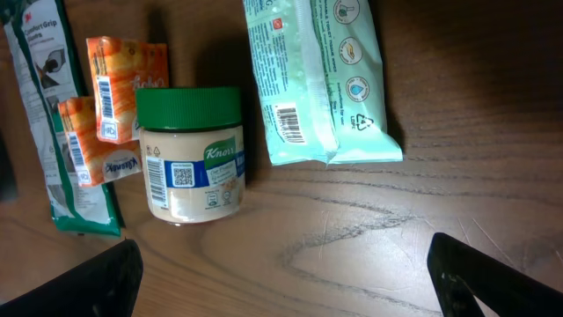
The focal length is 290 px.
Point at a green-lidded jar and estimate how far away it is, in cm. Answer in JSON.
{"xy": [190, 118], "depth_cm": 15.9}
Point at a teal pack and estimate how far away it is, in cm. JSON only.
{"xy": [318, 65], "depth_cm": 15.1}
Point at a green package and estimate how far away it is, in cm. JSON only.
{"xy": [33, 18], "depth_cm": 29.7}
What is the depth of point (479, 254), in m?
0.08
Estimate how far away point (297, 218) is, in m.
0.21
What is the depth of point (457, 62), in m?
0.14
